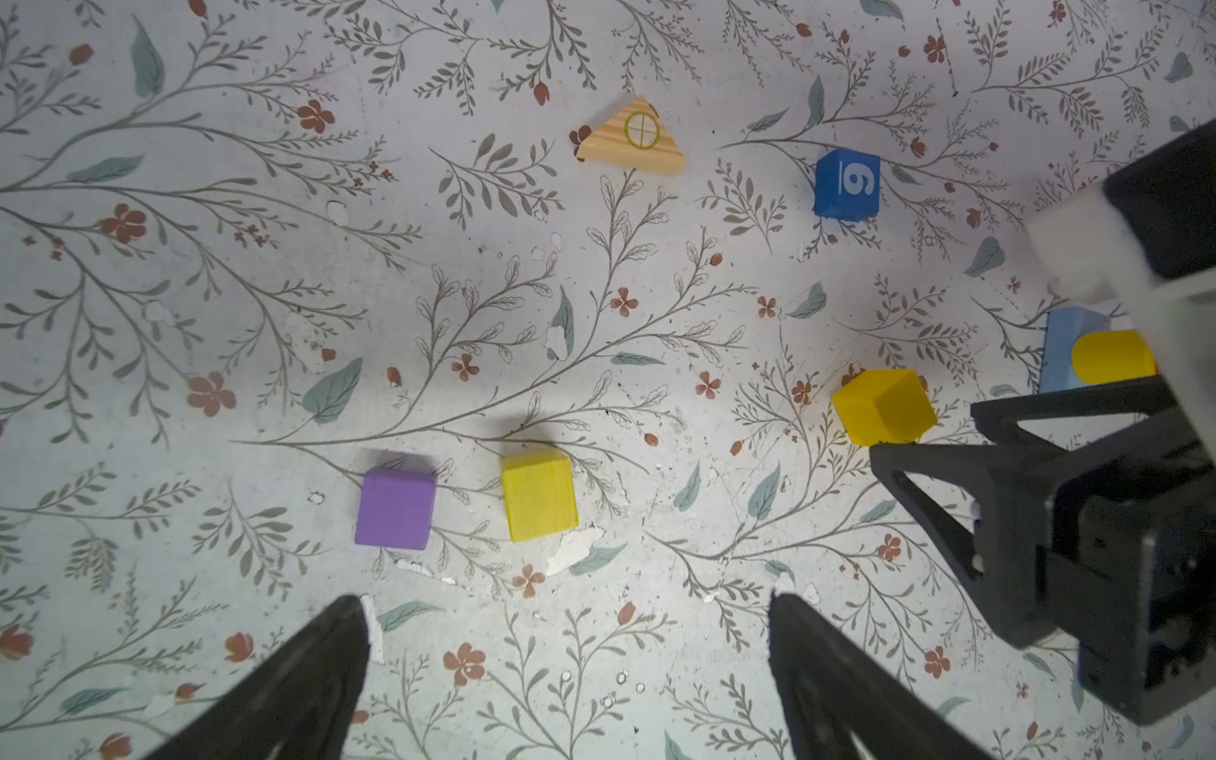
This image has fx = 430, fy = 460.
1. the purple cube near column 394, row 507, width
31 mm
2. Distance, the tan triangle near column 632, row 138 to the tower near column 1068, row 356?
306 mm
